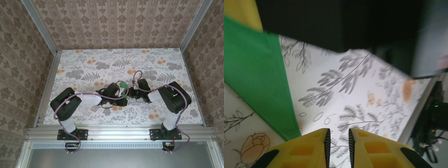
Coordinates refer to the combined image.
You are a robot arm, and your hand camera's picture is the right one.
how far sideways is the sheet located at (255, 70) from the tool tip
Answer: With respect to the gripper tips, the lateral displacement of the sheet located at (255, 70) is 5.3 cm left.
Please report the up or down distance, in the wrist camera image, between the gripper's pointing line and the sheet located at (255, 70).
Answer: The TCP, moving up or down in the tool frame to center on the sheet located at (255, 70), needs to go 4.3 cm up.
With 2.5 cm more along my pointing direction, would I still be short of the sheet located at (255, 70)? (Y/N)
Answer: N.
